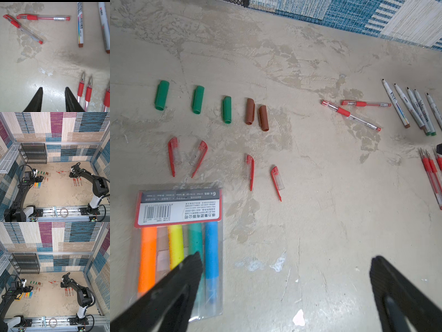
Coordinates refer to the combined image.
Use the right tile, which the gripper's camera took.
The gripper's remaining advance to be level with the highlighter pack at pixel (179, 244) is 8.9 cm.
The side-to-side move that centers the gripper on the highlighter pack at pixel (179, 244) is 12.4 cm to the left.
